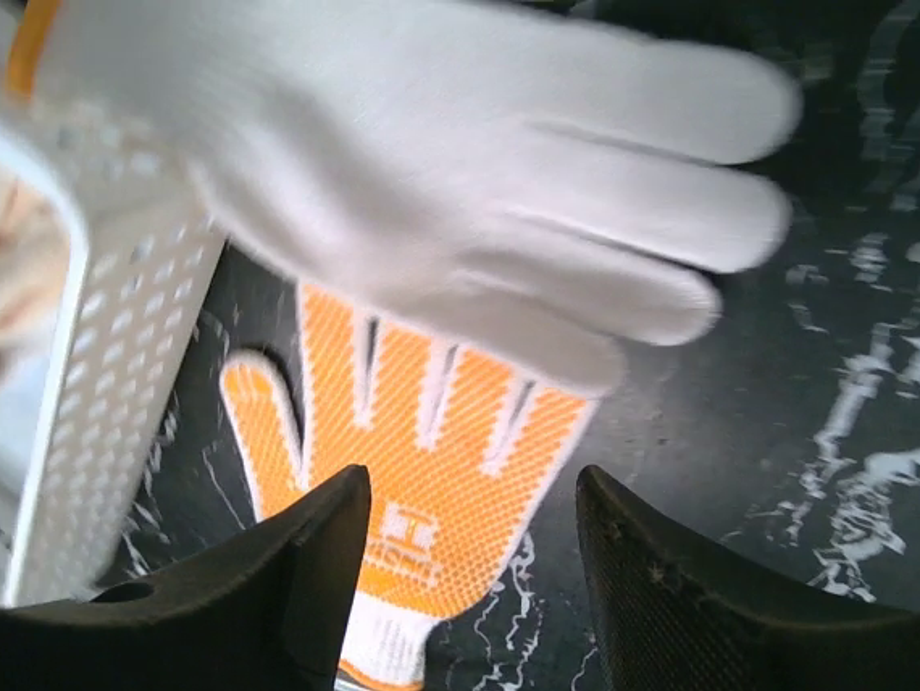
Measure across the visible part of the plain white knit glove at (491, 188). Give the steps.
Physical span ≈ 19.8 cm
Opposite edges: (151, 120), (777, 246)
Apparent span = √((777 − 151)² + (246 − 120)²) = 639 px
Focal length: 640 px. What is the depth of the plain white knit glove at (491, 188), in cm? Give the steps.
Distance from the camera = focal length × physical span / apparent span = 640 × 19.8 / 639 = 19.8 cm
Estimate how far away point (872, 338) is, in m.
0.196
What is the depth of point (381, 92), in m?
0.198
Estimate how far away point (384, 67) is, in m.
0.195
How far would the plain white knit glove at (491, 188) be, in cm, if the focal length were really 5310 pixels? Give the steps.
Distance from the camera = focal length × physical span / apparent span = 5310 × 19.8 / 639 = 164.5 cm
